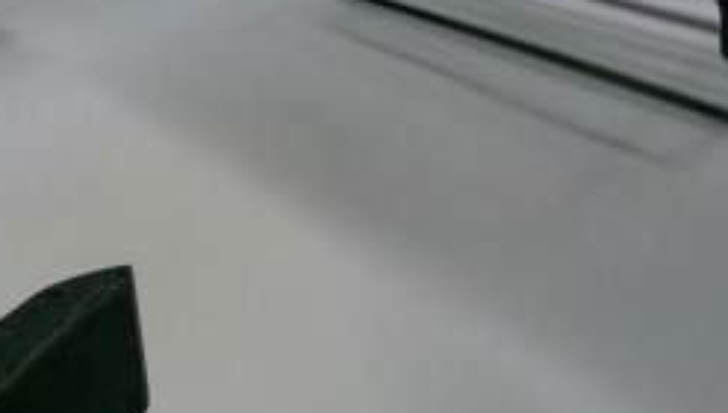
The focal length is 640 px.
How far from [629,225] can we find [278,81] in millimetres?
162

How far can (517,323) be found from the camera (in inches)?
6.75

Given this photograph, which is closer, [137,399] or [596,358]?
[137,399]

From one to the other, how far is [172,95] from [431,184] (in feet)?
0.461

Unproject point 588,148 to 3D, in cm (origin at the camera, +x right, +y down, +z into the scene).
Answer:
(7.4, -1.9, 20.9)

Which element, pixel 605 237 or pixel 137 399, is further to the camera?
pixel 605 237

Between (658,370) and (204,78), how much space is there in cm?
22.8

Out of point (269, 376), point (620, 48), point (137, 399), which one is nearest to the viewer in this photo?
point (137, 399)

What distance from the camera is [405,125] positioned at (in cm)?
24.1

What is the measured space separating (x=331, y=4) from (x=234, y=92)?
7.1 cm

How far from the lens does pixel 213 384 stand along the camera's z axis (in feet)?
0.599

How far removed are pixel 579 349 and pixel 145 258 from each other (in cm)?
14.8

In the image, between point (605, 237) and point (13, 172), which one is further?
point (13, 172)

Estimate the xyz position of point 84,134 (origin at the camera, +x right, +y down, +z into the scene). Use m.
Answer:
(-0.124, -0.032, 0.291)

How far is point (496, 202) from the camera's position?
0.668 feet

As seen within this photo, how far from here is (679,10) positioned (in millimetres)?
248

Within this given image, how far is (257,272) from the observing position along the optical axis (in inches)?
8.19

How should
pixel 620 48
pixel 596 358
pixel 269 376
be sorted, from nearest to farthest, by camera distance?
pixel 596 358, pixel 269 376, pixel 620 48

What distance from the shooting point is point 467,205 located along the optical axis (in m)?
0.206

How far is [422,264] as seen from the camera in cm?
19.4

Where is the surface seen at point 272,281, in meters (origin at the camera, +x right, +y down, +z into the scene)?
(-0.029, 0.024, 0.204)

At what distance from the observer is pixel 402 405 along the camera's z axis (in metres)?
0.163

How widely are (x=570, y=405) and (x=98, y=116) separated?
0.795 feet
